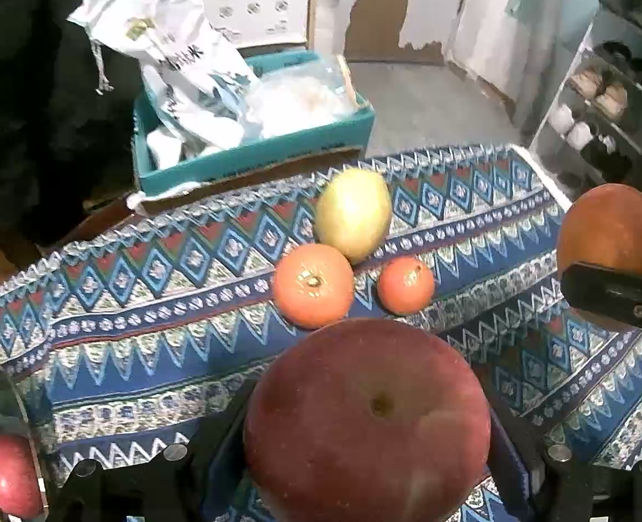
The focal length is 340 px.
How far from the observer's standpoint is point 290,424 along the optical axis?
0.074 m

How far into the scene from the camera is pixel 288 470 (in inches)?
2.71

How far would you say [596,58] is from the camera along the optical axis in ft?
2.069

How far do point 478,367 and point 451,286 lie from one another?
0.271 ft

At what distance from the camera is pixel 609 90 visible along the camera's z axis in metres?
0.635

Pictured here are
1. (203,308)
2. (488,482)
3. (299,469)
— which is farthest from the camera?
(203,308)

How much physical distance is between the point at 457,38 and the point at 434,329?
1.778 metres

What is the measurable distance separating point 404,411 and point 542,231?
0.361 meters

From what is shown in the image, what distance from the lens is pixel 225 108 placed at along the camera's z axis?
0.455 metres

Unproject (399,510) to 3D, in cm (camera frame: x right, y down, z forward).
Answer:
(1.6, 5.7, 6.1)

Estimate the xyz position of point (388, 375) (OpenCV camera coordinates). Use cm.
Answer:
(1.6, 2.9, 8.0)

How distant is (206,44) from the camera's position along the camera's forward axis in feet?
1.499

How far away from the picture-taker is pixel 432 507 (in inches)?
2.43

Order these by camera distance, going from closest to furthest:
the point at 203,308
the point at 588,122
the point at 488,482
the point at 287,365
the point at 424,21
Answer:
the point at 287,365 → the point at 488,482 → the point at 203,308 → the point at 588,122 → the point at 424,21

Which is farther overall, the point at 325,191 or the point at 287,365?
the point at 325,191

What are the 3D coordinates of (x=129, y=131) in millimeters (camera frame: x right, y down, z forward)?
(-335, -226, 487)

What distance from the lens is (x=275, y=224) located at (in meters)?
0.308

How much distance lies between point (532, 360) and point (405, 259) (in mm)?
153

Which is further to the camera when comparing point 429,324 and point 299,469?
point 429,324

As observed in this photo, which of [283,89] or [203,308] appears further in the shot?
[283,89]

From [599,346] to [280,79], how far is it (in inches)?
20.73

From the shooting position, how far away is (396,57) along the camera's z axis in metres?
1.481

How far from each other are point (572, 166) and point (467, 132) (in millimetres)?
421
